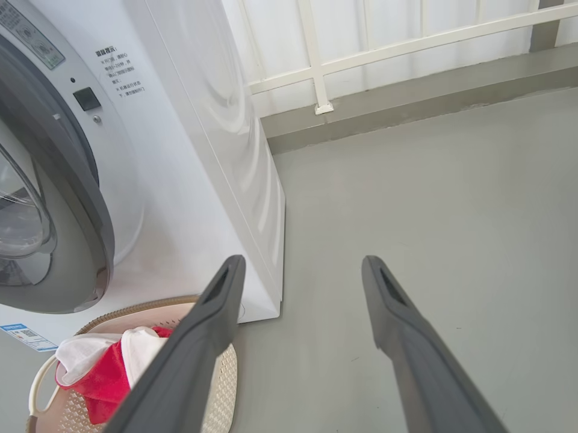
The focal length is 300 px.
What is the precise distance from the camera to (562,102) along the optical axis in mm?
936

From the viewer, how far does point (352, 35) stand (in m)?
1.125

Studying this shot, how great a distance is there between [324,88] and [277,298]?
922mm

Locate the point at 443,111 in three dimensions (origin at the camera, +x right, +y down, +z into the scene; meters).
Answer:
(0.549, -0.373, 1.074)

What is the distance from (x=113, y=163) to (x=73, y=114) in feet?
0.211

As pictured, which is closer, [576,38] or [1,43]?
[1,43]

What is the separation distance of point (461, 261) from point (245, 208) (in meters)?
0.430

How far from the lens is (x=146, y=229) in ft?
1.374

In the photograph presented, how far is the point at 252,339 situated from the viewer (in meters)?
0.556

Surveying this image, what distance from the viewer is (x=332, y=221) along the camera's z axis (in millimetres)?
779

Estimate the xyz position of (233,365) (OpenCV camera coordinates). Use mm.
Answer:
(-92, 246, 471)

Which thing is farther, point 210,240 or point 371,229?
point 371,229

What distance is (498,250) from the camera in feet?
1.867

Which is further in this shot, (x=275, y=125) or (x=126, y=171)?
(x=275, y=125)

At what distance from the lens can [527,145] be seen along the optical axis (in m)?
0.811

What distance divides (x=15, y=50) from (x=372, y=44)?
1.109 metres

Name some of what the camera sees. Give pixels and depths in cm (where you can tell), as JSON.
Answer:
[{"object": "white railing", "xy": [316, 71], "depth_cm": 114.1}, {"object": "basket", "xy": [222, 373]}]

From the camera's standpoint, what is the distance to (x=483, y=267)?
0.547m
